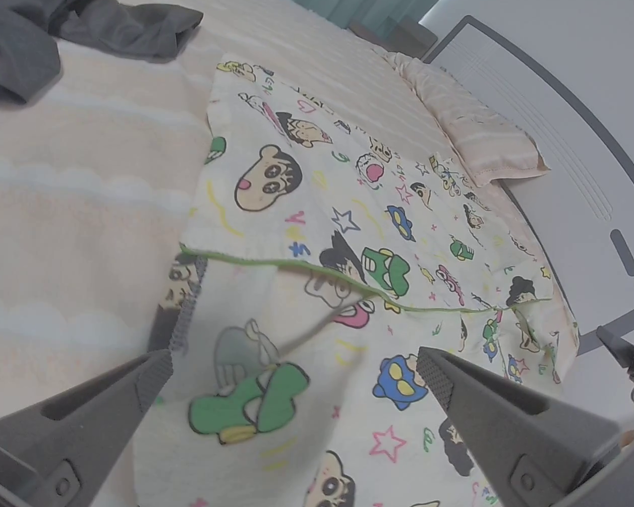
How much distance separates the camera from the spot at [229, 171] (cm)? The depth is 15.8 centimetres.
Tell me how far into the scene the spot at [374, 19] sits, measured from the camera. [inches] I'd say 47.5 inches.
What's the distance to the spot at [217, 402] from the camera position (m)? 0.104 metres.
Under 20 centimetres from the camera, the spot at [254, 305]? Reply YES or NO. YES
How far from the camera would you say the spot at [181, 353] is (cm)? Approximately 10.6 centimetres.
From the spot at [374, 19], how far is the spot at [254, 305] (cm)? 183.5 centimetres
